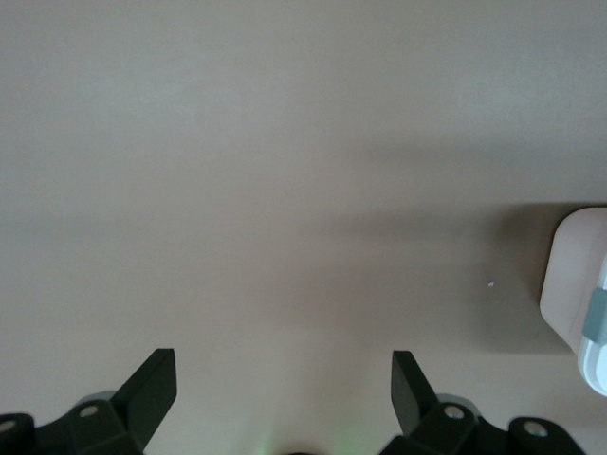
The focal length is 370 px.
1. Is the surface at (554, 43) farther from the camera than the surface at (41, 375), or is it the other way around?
surface at (41, 375)
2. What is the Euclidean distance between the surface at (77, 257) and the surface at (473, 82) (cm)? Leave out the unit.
62.8
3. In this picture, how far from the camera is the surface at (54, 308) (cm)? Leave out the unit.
59.1
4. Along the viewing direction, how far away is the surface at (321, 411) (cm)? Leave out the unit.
64.4
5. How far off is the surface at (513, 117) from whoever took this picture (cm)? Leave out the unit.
49.7
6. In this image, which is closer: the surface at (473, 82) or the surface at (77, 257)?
surface at (473, 82)
